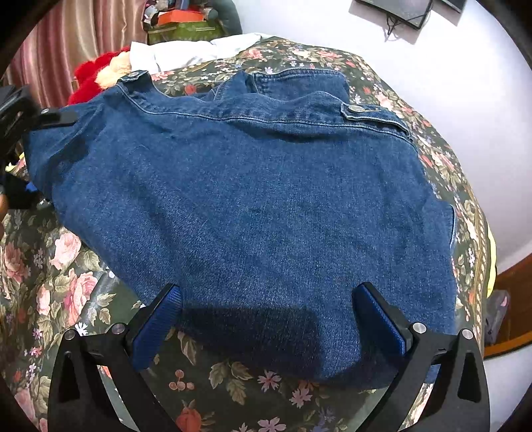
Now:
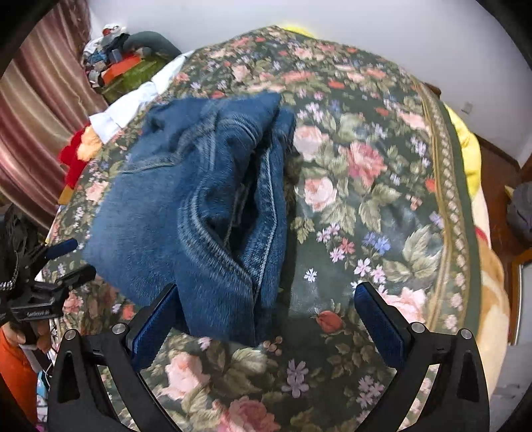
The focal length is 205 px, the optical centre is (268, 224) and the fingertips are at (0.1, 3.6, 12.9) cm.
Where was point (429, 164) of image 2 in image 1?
[473, 277]
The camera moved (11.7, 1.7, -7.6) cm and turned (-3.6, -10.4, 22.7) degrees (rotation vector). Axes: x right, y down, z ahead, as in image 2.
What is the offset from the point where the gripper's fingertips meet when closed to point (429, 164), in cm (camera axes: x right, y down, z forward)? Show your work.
Match in image 1: (473, 277)
Lens distortion: too large to triangulate
Depth ≈ 18.7 cm
Right of the camera ≈ 20.0 cm
Down from the camera ≈ -7.4 cm
Offset = (right, down, depth) - fingertips = (20.0, -7.4, 18.7) - (0.1, 3.6, 12.9) = (19.9, -11.0, 5.8) cm
Is that point where the fingertips would close? no
